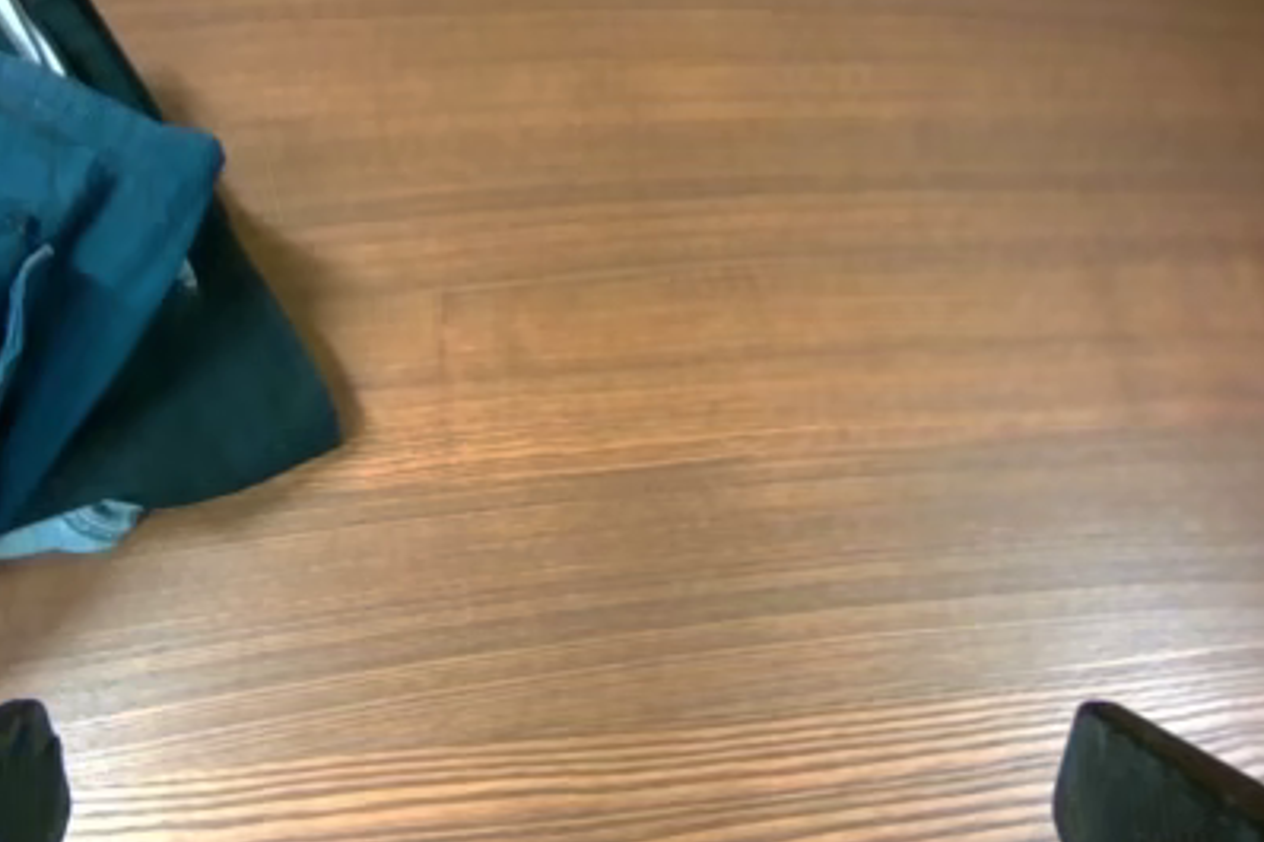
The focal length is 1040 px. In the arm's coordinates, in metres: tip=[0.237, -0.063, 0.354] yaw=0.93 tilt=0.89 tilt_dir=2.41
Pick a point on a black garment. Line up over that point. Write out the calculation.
Black garment: pixel (211, 414)
Spot straight below the gripper: (467, 831)
Offset right in the image: about -0.117 m
Offset up in the image: about 0.162 m
Image right, in the arm's axes = (cos(yaw), sin(yaw)) = (cos(0.93), sin(0.93)) = (0.598, 0.802)
Image up, in the arm's axes = (-sin(yaw), cos(yaw)) = (-0.802, 0.598)
Move = offset right * image right + offset up * image up = -0.117 * (0.598, 0.802) + 0.162 * (-0.802, 0.598) = (-0.200, 0.003) m
Goal = tip + move = (0.237, -0.063) + (-0.200, 0.003) = (0.037, -0.060) m
Length of the move = sqrt((-0.200)^2 + 0.003^2) = 0.200 m
Lined up before moving (within 0.02 m)? 0.200 >= 0.02, so no
